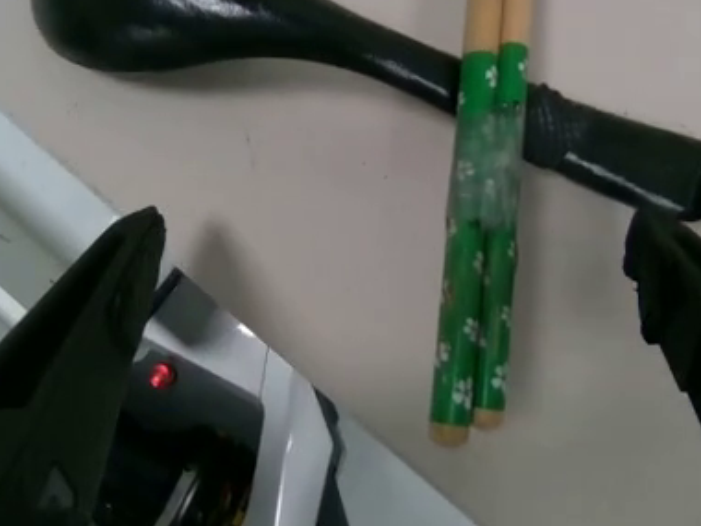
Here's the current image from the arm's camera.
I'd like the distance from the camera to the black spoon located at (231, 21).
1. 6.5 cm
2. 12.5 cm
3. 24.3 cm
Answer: 2
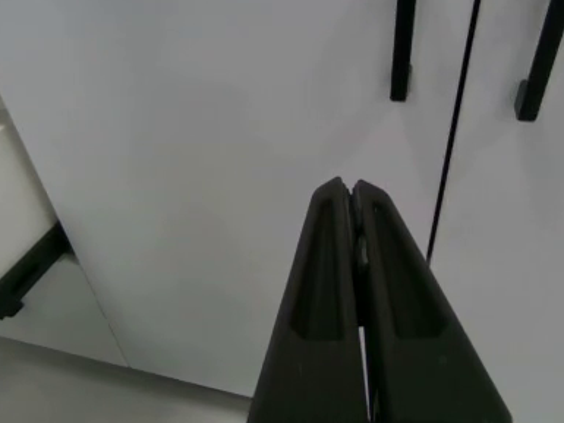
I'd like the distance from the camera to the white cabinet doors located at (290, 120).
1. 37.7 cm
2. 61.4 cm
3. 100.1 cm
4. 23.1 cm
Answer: 1
